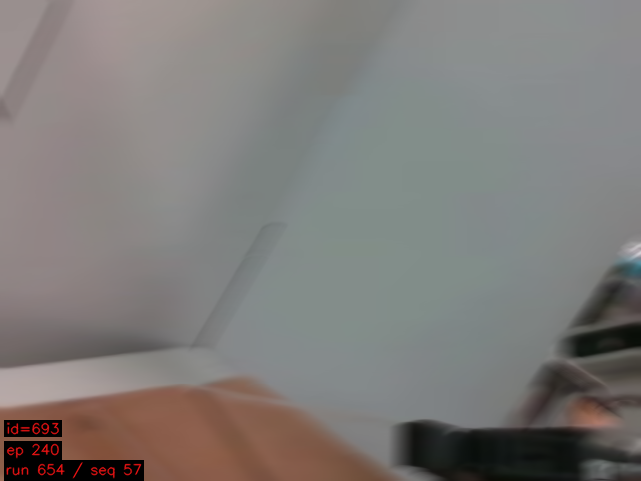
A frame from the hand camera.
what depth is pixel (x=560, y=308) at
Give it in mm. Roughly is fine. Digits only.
698
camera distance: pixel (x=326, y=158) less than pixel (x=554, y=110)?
no
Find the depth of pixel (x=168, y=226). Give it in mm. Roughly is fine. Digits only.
741
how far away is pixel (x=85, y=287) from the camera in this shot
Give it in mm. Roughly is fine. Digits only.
703
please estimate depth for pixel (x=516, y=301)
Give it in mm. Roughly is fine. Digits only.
718
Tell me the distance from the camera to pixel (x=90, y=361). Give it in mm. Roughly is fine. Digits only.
717
